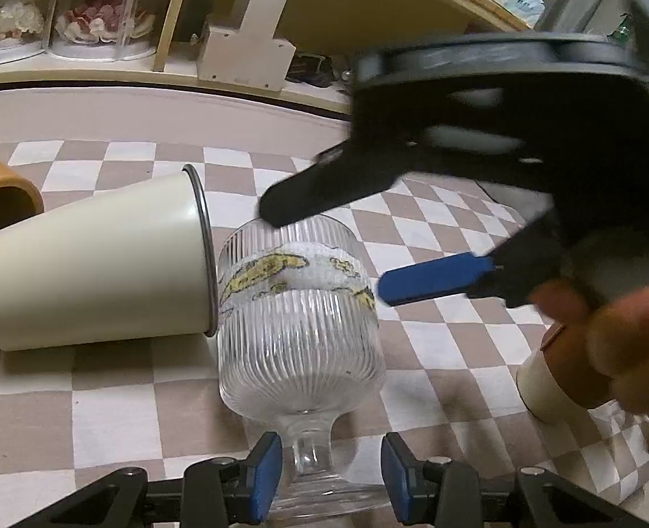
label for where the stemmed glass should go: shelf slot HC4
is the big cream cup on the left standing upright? no, it's lying on its side.
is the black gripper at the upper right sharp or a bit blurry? it's a bit blurry.
Which of these is closer to the viewer: the cream tumbler seen at (99, 265) or the wooden shelf seen at (48, 70)? the cream tumbler
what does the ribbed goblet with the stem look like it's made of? it looks like it's made of clear glass.
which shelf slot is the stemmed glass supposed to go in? it should go in shelf slot HC4.
